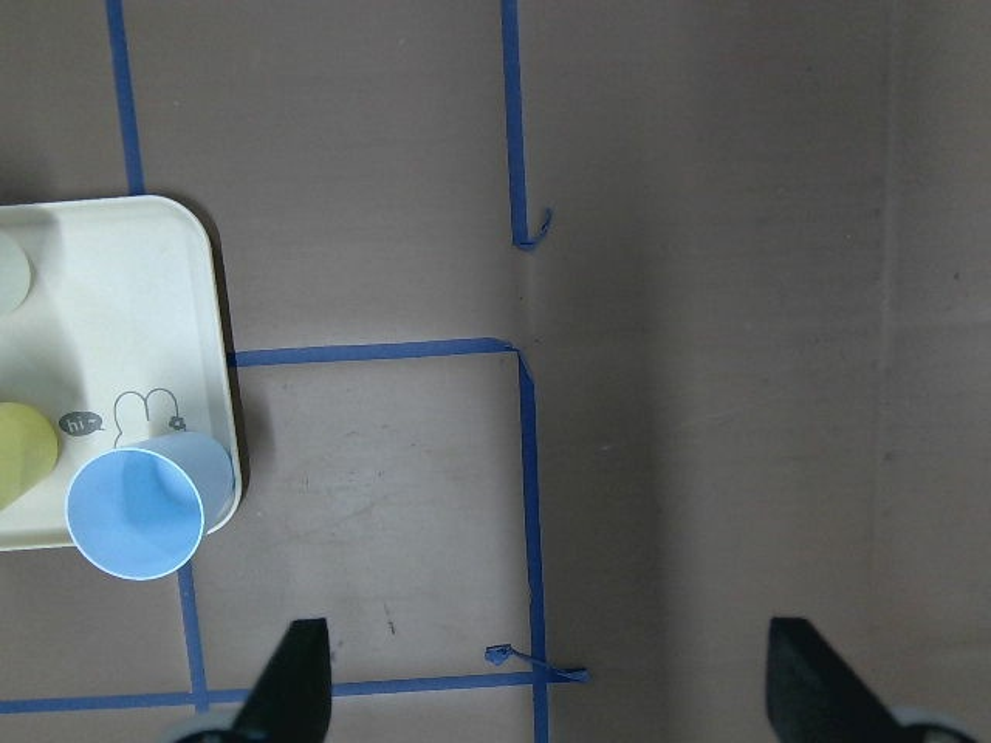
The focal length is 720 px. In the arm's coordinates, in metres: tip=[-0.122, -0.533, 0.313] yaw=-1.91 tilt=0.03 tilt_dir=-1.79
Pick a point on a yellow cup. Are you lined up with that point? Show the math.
Yellow cup: at (28, 441)
Going straight down, the gripper lands at: (508, 408)
Gap right in the picture ≈ -0.295 m
Gap up in the picture ≈ -0.006 m
Picture right, in the arm's axes = (cos(yaw), sin(yaw)) = (cos(-1.91), sin(-1.91)) = (-0.333, -0.943)
Picture up, in the arm's axes = (-sin(yaw), cos(yaw)) = (0.943, -0.333)
Move = gap right × picture right + gap up × picture up = -0.295 × (-0.333, -0.943) + (-0.006) × (0.943, -0.333) = (0.093, 0.280) m
Goal = tip + move = (-0.122, -0.533) + (0.093, 0.280) = (-0.029, -0.253) m
Length of the move = √(0.093² + 0.280²) = 0.295 m
Lined up (within 0.02 m)? 0.295 ≥ 0.02, so no
